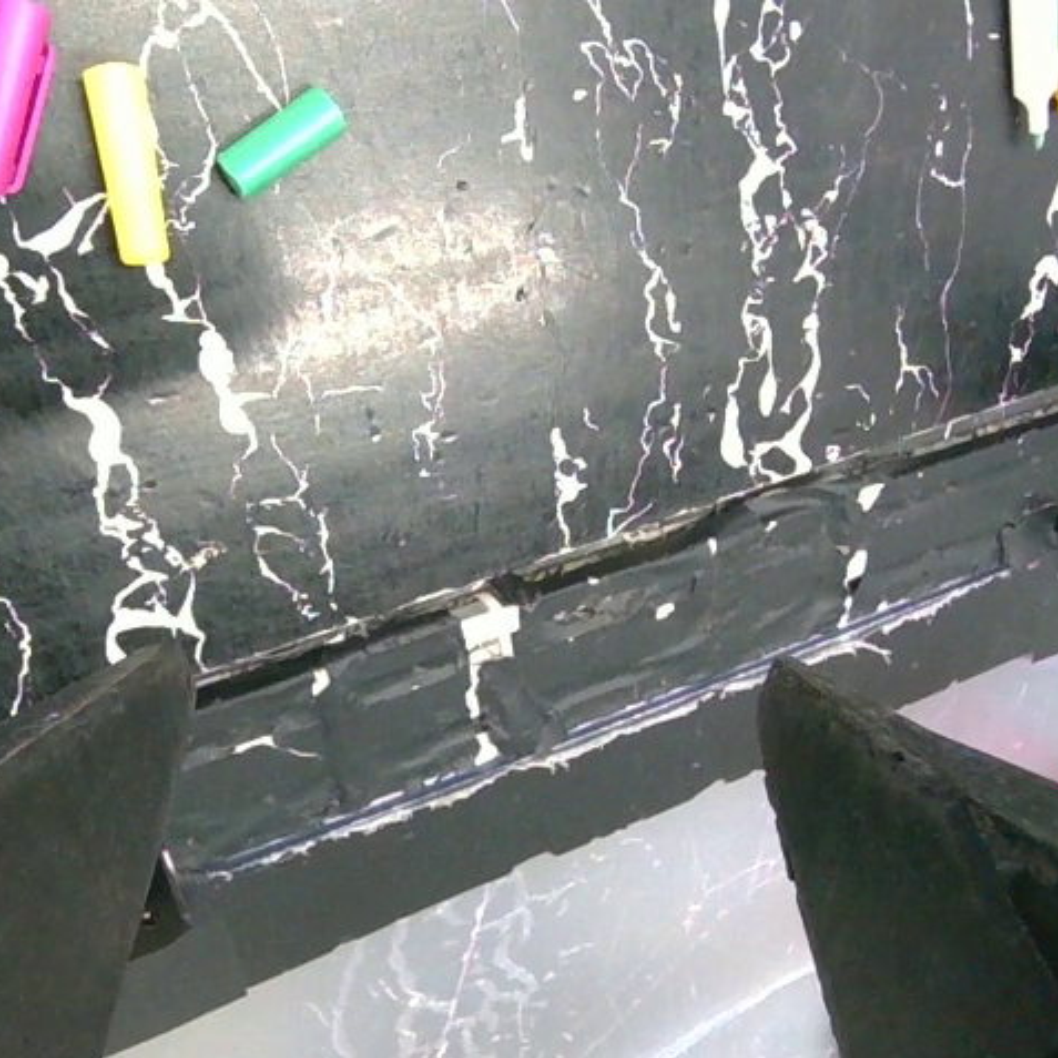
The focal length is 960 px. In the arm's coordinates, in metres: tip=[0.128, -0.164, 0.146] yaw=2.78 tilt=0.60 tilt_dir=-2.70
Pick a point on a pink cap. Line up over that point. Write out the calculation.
Pink cap: pixel (12, 76)
Where the gripper would land: (267, 411)
Offset right in the picture ≈ -0.048 m
Offset up in the picture ≈ 0.084 m
Picture right, in the arm's axes = (cos(yaw), sin(yaw)) = (cos(2.78), sin(2.78)) = (-0.935, 0.354)
Picture up, in the arm's axes = (-sin(yaw), cos(yaw)) = (-0.354, -0.935)
Move = offset right * picture right + offset up * picture up = -0.048 * (-0.935, 0.354) + 0.084 * (-0.354, -0.935) = (0.015, -0.096) m
Target = tip + move = (0.128, -0.164) + (0.015, -0.096) = (0.143, -0.260) m
Distance to move = sqrt(0.015^2 + (-0.096)^2) = 0.097 m
Lined up already (within 0.02 m)? 0.097 >= 0.02, so no
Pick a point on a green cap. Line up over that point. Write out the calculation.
Green cap: pixel (293, 134)
Where the gripper would land: (267, 411)
Offset right in the picture ≈ 0.011 m
Offset up in the picture ≈ 0.069 m
Picture right, in the arm's axes = (cos(yaw), sin(yaw)) = (cos(2.78), sin(2.78)) = (-0.935, 0.354)
Picture up, in the arm's axes = (-sin(yaw), cos(yaw)) = (-0.354, -0.935)
Move = offset right * picture right + offset up * picture up = 0.011 * (-0.935, 0.354) + 0.069 * (-0.354, -0.935) = (-0.035, -0.061) m
Target = tip + move = (0.128, -0.164) + (-0.035, -0.061) = (0.093, -0.225) m
Distance to move = sqrt((-0.035)^2 + (-0.061)^2) = 0.070 m
Lined up already (within 0.02 m)? 0.070 >= 0.02, so no
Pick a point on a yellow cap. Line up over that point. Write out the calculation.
Yellow cap: pixel (116, 78)
Where the gripper would land: (267, 411)
Offset right in the picture ≈ -0.027 m
Offset up in the picture ≈ 0.083 m
Picture right, in the arm's axes = (cos(yaw), sin(yaw)) = (cos(2.78), sin(2.78)) = (-0.935, 0.354)
Picture up, in the arm's axes = (-sin(yaw), cos(yaw)) = (-0.354, -0.935)
Move = offset right * picture right + offset up * picture up = -0.027 * (-0.935, 0.354) + 0.083 * (-0.354, -0.935) = (-0.004, -0.087) m
Target = tip + move = (0.128, -0.164) + (-0.004, -0.087) = (0.124, -0.251) m
Distance to move = sqrt((-0.004)^2 + (-0.087)^2) = 0.087 m
Lined up already (within 0.02 m)? 0.087 >= 0.02, so no
